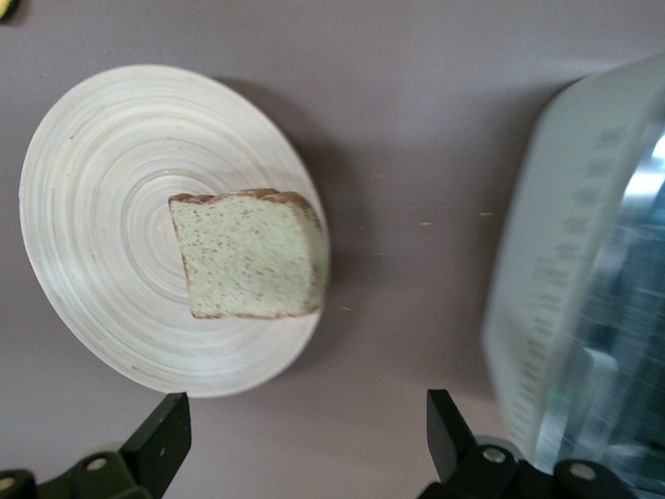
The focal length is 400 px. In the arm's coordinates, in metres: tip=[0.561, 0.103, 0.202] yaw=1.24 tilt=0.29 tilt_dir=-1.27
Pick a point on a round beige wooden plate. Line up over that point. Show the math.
Round beige wooden plate: at (137, 135)
Going straight down, the gripper lands at: (374, 253)
Error right in the picture ≈ -0.205 m
Error up in the picture ≈ 0.104 m
Picture right, in the arm's axes = (cos(yaw), sin(yaw)) = (cos(1.24), sin(1.24)) = (0.325, 0.946)
Picture up, in the arm's axes = (-sin(yaw), cos(yaw)) = (-0.946, 0.325)
Move = error right * picture right + error up * picture up = -0.205 * (0.325, 0.946) + 0.104 * (-0.946, 0.325) = (-0.165, -0.160) m
New position = tip + move = (0.561, 0.103) + (-0.165, -0.160) = (0.396, -0.057) m
Distance to move = sqrt((-0.165)^2 + (-0.160)^2) = 0.230 m
Lined up before moving (within 0.02 m)? 0.230 >= 0.02, so no
